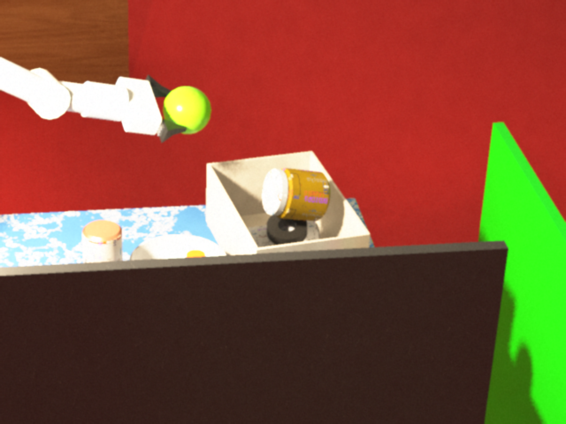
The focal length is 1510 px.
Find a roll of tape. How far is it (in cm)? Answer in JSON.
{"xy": [283, 235], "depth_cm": 261.1}
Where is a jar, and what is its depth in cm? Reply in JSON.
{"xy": [296, 193], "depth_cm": 256.4}
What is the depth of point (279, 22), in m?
5.683
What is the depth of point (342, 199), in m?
2.624
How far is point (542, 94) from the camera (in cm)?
524.3
